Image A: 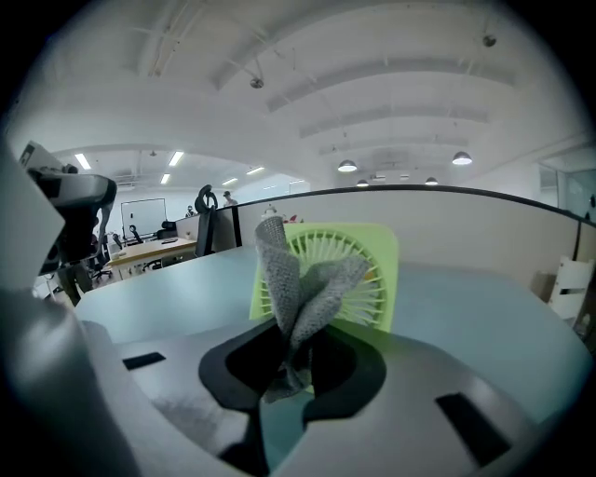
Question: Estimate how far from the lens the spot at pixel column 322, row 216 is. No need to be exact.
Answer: approximately 52 centimetres

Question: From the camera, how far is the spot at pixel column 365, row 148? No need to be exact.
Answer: approximately 405 centimetres

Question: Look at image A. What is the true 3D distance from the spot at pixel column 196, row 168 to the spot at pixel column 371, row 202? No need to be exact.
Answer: approximately 634 centimetres

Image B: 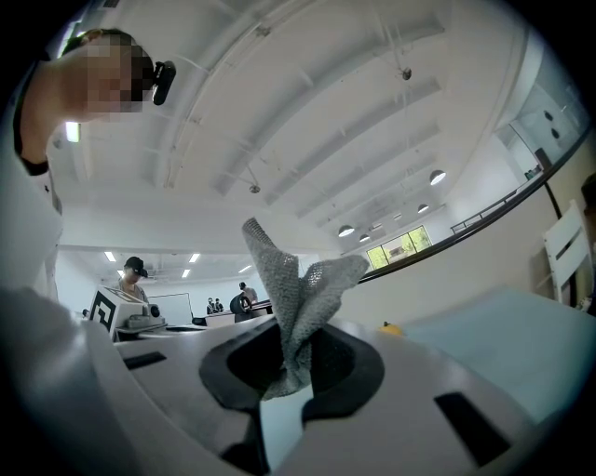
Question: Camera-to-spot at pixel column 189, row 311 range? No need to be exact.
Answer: approximately 274 centimetres

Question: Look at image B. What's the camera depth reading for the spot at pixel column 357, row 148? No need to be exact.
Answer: approximately 298 centimetres

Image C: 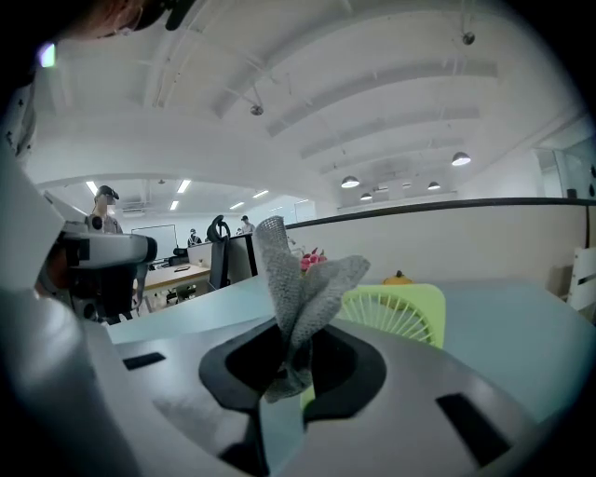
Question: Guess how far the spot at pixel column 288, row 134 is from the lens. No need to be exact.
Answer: approximately 306 centimetres

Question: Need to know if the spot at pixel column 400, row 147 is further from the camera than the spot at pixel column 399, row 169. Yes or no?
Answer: no

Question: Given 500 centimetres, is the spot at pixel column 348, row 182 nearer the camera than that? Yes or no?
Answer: yes

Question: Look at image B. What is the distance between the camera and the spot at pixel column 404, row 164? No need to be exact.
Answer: approximately 357 centimetres

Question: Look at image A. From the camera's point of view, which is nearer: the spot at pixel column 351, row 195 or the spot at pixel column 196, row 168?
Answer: the spot at pixel column 351, row 195

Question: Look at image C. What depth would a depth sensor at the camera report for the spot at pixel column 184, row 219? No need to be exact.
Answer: approximately 519 centimetres

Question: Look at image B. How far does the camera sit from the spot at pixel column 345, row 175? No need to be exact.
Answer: approximately 386 centimetres

